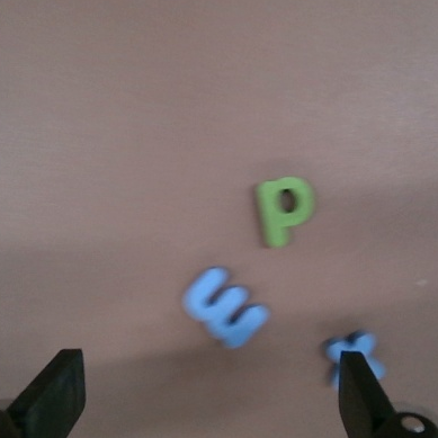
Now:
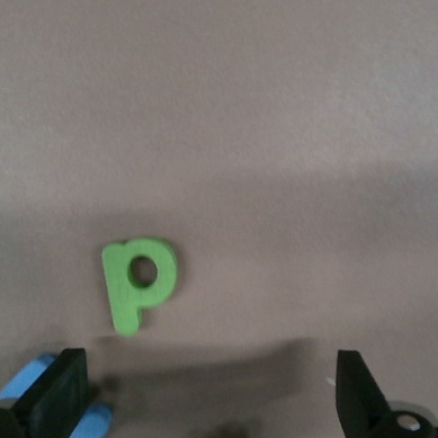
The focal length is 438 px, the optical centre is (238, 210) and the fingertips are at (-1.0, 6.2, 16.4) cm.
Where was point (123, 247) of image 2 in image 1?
[273, 183]
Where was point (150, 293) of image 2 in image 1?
[292, 217]
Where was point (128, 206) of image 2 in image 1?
[273, 156]
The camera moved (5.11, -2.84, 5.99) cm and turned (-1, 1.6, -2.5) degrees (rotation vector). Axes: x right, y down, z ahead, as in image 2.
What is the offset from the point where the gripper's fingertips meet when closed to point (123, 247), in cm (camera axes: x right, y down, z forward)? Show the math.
In image 1: (273, 183)
Lens distortion: small
Corrected for the turn = (273, 183) rotated by (1, -1.6, 2.5) degrees = (262, 177)
Parallax in x = 262 - 123 = 139 px
Pixels from centre = 262 - 238 = 24 px
Depth = (focal length * move right - pixels from centre * move ahead) / parallax = (438 * 5.11 - 24 * 5.99) / 139 = (2238.18 - 143.76) / 139 = 2094.42 / 139 = 15.1 cm
Right of the camera = (x - centre x) * depth / focal length = (123 - 238) * 15.1 / 438 = -4.0 cm
Down from the camera = (y - centre y) * depth / focal length = (247 - 210) * 15.1 / 438 = 1.3 cm
Offset = (right, down, depth) - fingertips = (-4.0, 1.3, 15.1) - (-1.0, 6.2, 16.4) = (-3.0, -4.9, -1.3) cm
Between the fingers? no
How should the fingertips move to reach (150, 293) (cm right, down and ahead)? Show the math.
In image 1: (292, 217)
Lens distortion: small
Corrected for the turn = (292, 217) rotated by (1, -1.6, 2.5) degrees = (279, 211)
Parallax in x = 279 - 150 = 129 px
Pixels from centre = 279 - 238 = 41 px
Depth = (focal length * move right - pixels from centre * move ahead) / parallax = (438 * 5.11 - 41 * 5.99) / 129 = (2238.18 - 245.59) / 129 = 1992.59 / 129 = 15.4 cm
Right of the camera = (x - centre x) * depth / focal length = (150 - 238) * 15.4 / 438 = -3.1 cm
Down from the camera = (y - centre y) * depth / focal length = (293 - 210) * 15.4 / 438 = 2.9 cm
Offset = (right, down, depth) - fingertips = (-3.1, 2.9, 15.4) - (-1.0, 6.2, 16.4) = (-2.1, -3.3, -1.0) cm
Between the fingers? no
